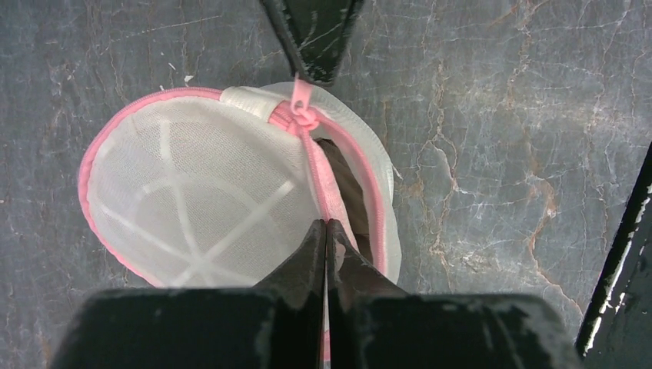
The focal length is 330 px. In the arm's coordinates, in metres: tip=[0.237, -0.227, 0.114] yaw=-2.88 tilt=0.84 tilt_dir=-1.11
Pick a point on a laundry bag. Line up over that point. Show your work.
Laundry bag: at (209, 184)
Where the gripper would land: (357, 201)
Error right in the picture ≈ -0.056 m
Error up in the picture ≈ 0.019 m
Picture right, in the arm's axes = (cos(yaw), sin(yaw)) = (cos(-2.88), sin(-2.88)) = (-0.966, -0.259)
Picture up, in the arm's axes = (-sin(yaw), cos(yaw)) = (0.259, -0.966)
Move = error right × picture right + error up × picture up = -0.056 × (-0.966, -0.259) + 0.019 × (0.259, -0.966) = (0.059, -0.004) m
Goal = tip + move = (0.237, -0.227) + (0.059, -0.004) = (0.296, -0.231) m
Distance to move = √(0.059² + (-0.004)²) = 0.059 m
Lined up before moving (within 0.02 m)? 0.059 ≥ 0.02, so no
